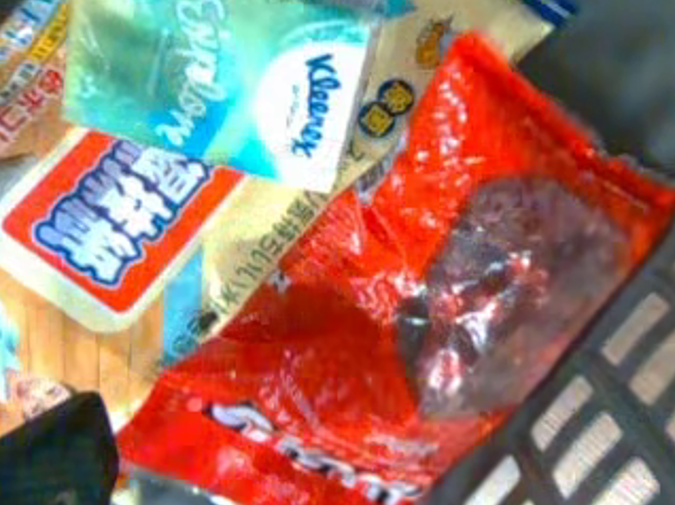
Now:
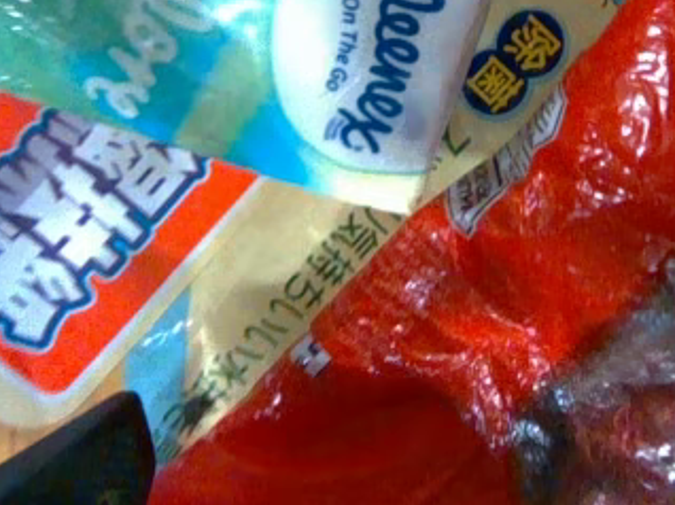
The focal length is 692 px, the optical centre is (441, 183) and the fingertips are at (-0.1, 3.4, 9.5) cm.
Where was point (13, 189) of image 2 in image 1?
[95, 191]
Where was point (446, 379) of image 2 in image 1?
[360, 287]
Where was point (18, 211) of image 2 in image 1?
[97, 203]
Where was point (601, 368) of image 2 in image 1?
[441, 277]
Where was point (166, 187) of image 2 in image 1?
[187, 187]
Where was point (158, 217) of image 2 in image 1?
[182, 205]
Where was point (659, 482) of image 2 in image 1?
[474, 340]
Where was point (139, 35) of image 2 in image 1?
[185, 102]
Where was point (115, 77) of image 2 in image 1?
[173, 124]
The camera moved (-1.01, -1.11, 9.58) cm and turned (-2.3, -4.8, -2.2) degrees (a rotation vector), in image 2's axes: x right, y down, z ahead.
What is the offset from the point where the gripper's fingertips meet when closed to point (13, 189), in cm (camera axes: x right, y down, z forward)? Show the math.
Same point in image 1: (95, 191)
Lens distortion: small
With the camera's turn undone = (95, 191) rotated by (2.3, 4.8, 2.2) degrees = (165, 152)
Parallax in x = 165 - 13 = 152 px
Pixels from centre = 165 - 441 = -276 px
Depth = (focal length * move right - pixels from centre * move ahead) / parallax = (692 * (-1.01) - (-276) * 9.58) / 152 = (-698.92 - (-2644.08)) / 152 = 1945.16 / 152 = 12.8 cm
Right of the camera = (x - centre x) * depth / focal length = (13 - 441) * 12.8 / 692 = -7.9 cm
Down from the camera = (y - centre y) * depth / focal length = (189 - 183) * 12.8 / 692 = 0.1 cm
Offset = (right, down, depth) - fingertips = (-7.9, 0.1, 12.8) - (-0.1, 3.4, 9.5) = (-7.8, -3.3, 3.3) cm
Would the fingertips close on that exact spot? no
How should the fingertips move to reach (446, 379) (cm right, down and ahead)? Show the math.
Same point in image 1: (360, 287)
Lens distortion: small
With the camera's turn undone = (360, 287) rotated by (2.3, 4.8, 2.2) degrees = (415, 256)
Parallax in y = 256 - 379 = -123 px
Pixels from centre = 256 - 183 = 73 px
Depth = (focal length * move down - pixels from centre * move ahead) / parallax = (692 * (-1.11) - 73 * 9.58) / (-123) = (-768.12 - 699.34) / (-123) = -1467.46 / (-123) = 11.9 cm
Right of the camera = (x - centre x) * depth / focal length = (446 - 441) * 11.9 / 692 = 0.1 cm
Down from the camera = (y - centre y) * depth / focal length = (379 - 183) * 11.9 / 692 = 3.4 cm
Offset = (right, down, depth) - fingertips = (0.1, 3.4, 11.9) - (-0.1, 3.4, 9.5) = (0.2, 0.0, 2.4) cm
Would the fingertips close on that exact spot? no
